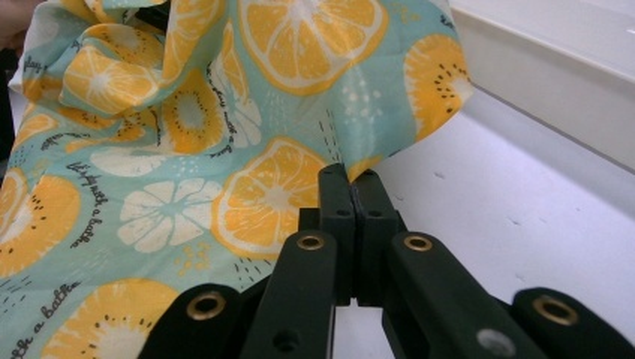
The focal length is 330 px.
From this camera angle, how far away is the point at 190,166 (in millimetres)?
162

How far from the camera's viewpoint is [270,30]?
0.390 ft

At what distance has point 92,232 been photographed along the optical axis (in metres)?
0.13

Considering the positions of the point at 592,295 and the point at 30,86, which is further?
the point at 30,86

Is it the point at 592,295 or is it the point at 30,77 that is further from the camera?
the point at 30,77

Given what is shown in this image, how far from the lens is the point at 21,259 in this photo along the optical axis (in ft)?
0.38

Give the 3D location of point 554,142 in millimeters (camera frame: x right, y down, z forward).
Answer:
(113, -18, 152)

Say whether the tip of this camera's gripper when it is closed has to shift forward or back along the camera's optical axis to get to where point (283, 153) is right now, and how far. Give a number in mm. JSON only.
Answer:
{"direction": "forward", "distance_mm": 27}

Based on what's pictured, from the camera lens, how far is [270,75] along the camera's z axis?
0.13 metres

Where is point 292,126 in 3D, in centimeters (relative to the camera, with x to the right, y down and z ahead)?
(-0.9, -2.2, 13.1)

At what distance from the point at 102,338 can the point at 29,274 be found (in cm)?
4.2

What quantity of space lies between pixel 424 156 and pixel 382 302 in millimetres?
95

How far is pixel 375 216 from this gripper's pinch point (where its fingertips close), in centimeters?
3.2

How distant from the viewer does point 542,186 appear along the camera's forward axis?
0.14 metres

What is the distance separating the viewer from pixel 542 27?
202 mm

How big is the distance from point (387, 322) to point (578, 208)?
0.11 meters

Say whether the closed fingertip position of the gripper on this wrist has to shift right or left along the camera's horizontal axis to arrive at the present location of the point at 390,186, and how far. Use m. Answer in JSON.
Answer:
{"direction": "right", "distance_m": 0.025}

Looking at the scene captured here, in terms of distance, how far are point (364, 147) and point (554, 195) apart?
0.10m

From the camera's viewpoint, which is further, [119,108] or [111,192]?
[119,108]

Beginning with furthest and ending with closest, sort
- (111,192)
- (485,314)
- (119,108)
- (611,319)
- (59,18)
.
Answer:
(59,18) > (119,108) > (111,192) > (611,319) > (485,314)

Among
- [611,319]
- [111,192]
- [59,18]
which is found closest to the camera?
[611,319]

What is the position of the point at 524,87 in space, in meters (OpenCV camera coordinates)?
(0.100, -0.045, 0.155)

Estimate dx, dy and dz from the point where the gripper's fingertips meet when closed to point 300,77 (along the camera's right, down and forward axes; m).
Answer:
(-0.015, -0.045, 0.004)

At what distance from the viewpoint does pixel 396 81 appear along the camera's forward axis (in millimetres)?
97

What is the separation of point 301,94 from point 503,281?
0.10 meters

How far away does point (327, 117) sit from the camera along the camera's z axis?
0.11m
